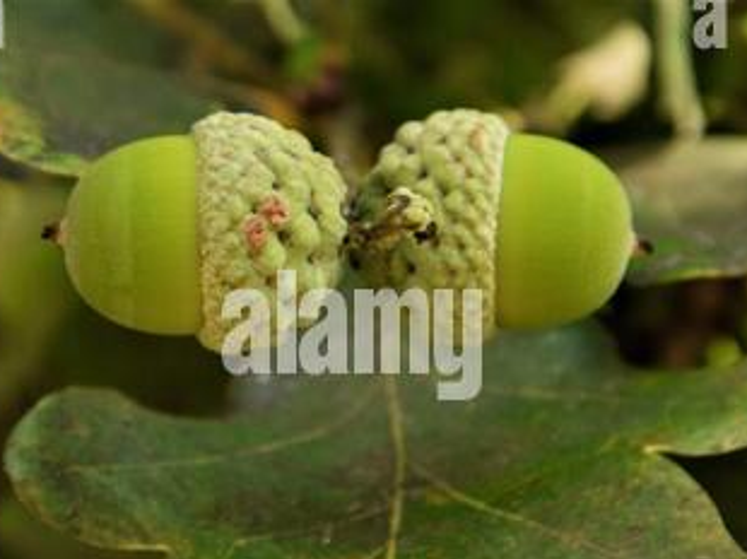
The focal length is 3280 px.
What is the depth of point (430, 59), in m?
0.316
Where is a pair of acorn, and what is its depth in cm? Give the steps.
Location: (302, 225)
Edge pixels: (61, 225), (630, 220)
Apparent size = √((630 − 61)² + (225 − 220)²) = 569 px
Actual size ≈ 4.0 cm
Depth = focal length × actual size / apparent size = 3280 × 4.0 / 569 = 23.1 cm
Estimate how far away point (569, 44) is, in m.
0.319
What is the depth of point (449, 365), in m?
0.263
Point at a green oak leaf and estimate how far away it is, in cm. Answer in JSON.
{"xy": [413, 521], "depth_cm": 24.2}
